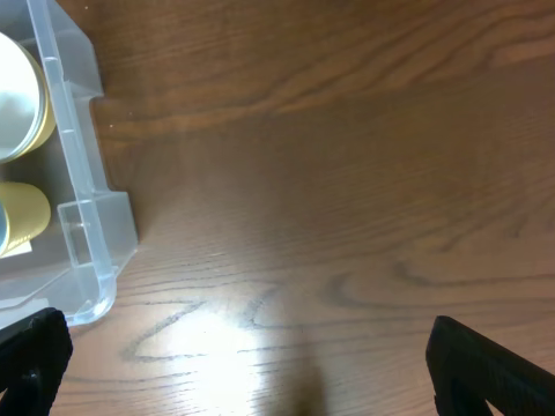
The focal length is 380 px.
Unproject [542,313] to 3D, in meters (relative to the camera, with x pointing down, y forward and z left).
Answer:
(0.115, 0.432, -0.286)

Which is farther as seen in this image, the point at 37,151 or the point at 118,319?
the point at 118,319

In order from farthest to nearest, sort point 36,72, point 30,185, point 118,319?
point 118,319
point 30,185
point 36,72

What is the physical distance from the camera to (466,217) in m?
0.41

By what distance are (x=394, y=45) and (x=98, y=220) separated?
0.33 m

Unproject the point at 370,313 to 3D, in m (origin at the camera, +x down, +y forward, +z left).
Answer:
(0.115, 0.420, -0.100)

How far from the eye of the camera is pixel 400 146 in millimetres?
400

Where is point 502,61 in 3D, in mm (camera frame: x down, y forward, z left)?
(-148, 397, -225)

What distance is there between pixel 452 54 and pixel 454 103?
4.8 cm

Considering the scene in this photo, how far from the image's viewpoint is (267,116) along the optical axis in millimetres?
387

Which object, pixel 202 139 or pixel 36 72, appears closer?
pixel 36 72

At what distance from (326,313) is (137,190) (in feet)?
0.80

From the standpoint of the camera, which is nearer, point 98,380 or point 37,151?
point 37,151

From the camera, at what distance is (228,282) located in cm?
40.6

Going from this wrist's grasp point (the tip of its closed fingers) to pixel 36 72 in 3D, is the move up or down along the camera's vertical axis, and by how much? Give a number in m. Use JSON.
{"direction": "up", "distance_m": 0.147}

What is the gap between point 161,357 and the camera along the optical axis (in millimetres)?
412

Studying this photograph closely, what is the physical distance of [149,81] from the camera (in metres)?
0.38

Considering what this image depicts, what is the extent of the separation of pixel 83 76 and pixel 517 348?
529 millimetres

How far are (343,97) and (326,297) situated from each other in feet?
0.70

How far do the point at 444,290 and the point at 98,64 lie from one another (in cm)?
43.7

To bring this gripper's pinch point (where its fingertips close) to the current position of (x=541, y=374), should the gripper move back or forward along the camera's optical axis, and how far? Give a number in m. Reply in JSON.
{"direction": "back", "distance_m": 0.026}

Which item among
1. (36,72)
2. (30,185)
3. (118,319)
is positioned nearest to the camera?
(36,72)

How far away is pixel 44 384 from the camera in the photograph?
83 mm

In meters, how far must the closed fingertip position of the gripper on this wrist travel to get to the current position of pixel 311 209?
0.31

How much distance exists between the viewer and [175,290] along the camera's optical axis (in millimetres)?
403

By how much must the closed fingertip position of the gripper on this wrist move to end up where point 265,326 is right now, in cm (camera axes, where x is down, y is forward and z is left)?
(9.6, 32.0, 0.5)

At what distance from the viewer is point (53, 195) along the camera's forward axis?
379 mm
